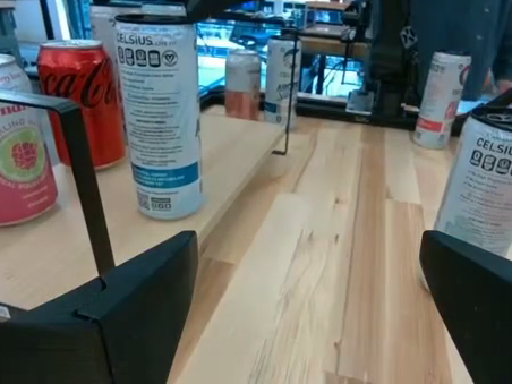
Q: If the white can near (155,37) tows the black-topped can near (508,138) behind it, which way is the pair heading in the image, right or left?
A: Left
Q: Is it true or false that the black-topped can near (508,138) lies on the side of the white can near (155,37) opposite the right?
A: False
